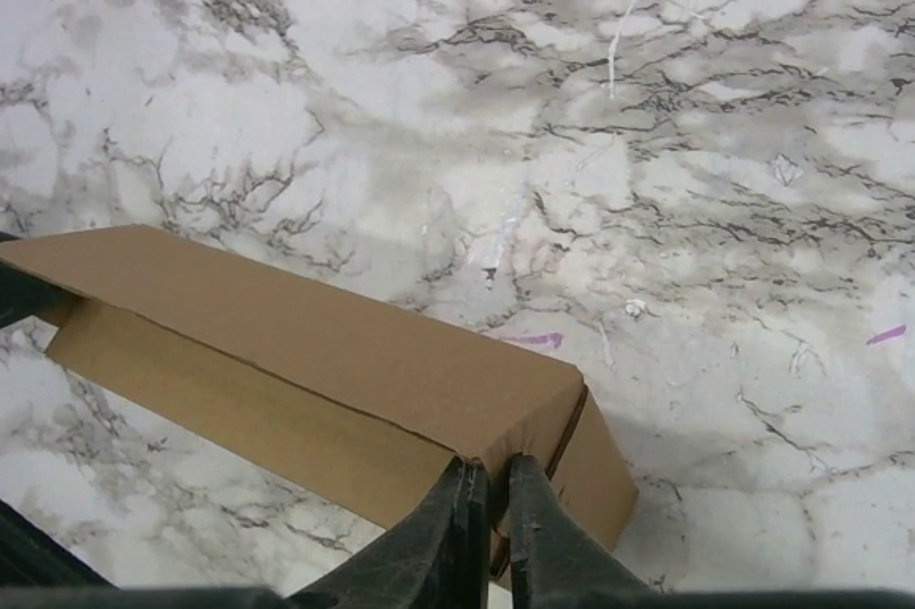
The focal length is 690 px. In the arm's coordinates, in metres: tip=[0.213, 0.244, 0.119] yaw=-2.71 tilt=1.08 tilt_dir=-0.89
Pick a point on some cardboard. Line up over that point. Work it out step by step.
Cardboard: pixel (340, 387)
Spot straight below the gripper: (600, 474)
Offset right in the image ≈ -0.034 m
Offset up in the image ≈ 0.019 m
Image right, in the arm's axes = (cos(yaw), sin(yaw)) = (cos(-2.71), sin(-2.71)) = (-0.908, -0.418)
Image up, in the arm's axes = (-sin(yaw), cos(yaw)) = (0.418, -0.908)
Move = offset right · image right + offset up · image up = -0.034 · (-0.908, -0.418) + 0.019 · (0.418, -0.908) = (0.039, -0.003) m
Goal = tip + move = (0.213, 0.244) + (0.039, -0.003) = (0.252, 0.241) m
Distance to move = √(0.039² + (-0.003)²) = 0.039 m
Lined up before the move (within 0.02 m)? 0.039 ≥ 0.02, so no
